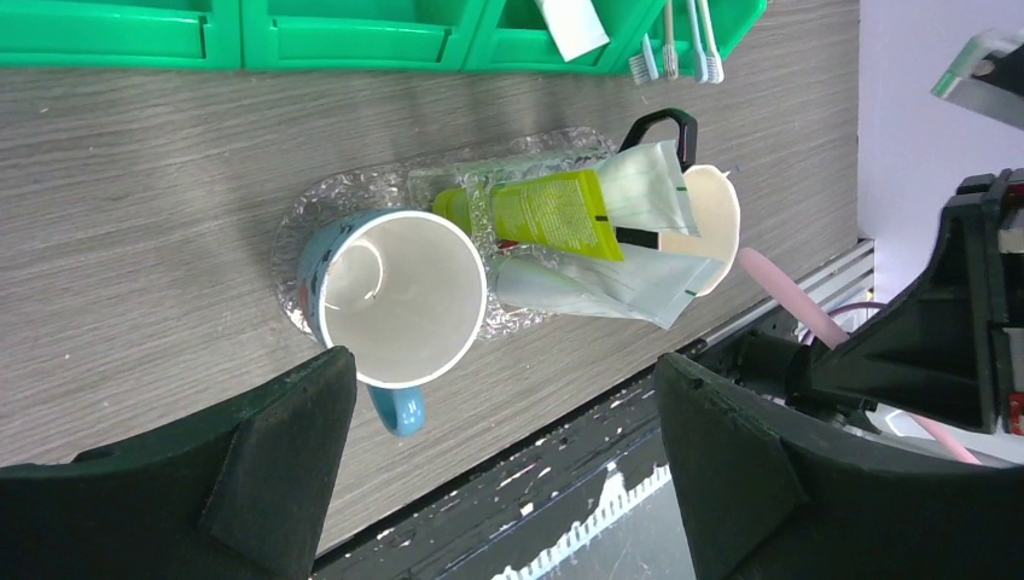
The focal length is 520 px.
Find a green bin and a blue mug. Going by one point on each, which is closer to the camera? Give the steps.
Green bin: pixel (411, 35), depth ≈ 28.1 cm
Blue mug: pixel (393, 283), depth ≈ 32.0 cm
Compare the depths: 28.1 < 32.0
Answer: green bin
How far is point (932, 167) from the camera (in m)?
0.624
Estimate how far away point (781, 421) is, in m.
0.089
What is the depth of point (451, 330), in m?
0.268
